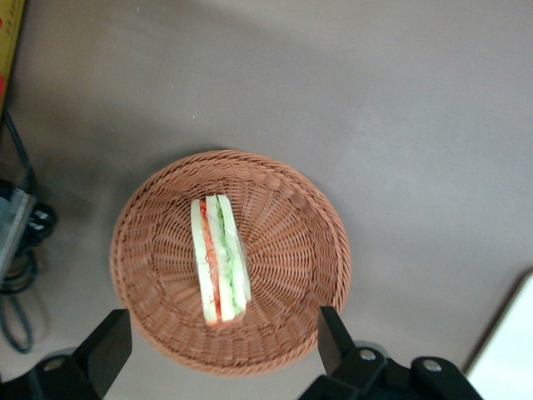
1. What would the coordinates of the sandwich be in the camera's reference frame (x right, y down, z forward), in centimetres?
(-5.4, 5.9, 35.1)
